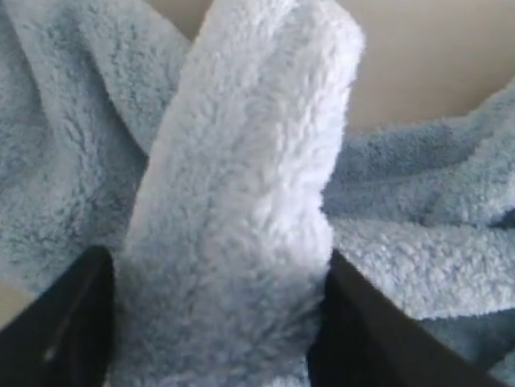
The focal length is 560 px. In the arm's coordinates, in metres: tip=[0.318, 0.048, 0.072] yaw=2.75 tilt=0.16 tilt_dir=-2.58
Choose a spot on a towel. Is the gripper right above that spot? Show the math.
Towel: pixel (242, 140)
Where the gripper would land: (214, 288)
Offset right in the image ≈ 0.003 m
Offset up in the image ≈ 0.035 m
Image right, in the arm's axes = (cos(yaw), sin(yaw)) = (cos(2.75), sin(2.75)) = (-0.924, 0.382)
Image up, in the arm's axes = (-sin(yaw), cos(yaw)) = (-0.382, -0.924)
Move = offset right × image right + offset up × image up = 0.003 × (-0.924, 0.382) + 0.035 × (-0.382, -0.924) = (-0.016, -0.031) m
Target = tip + move = (0.318, 0.048) + (-0.016, -0.031) = (0.302, 0.017) m
Length of the move = √((-0.016)² + (-0.031)²) = 0.035 m
Lined up (within 0.02 m)? 0.035 ≥ 0.02, so no
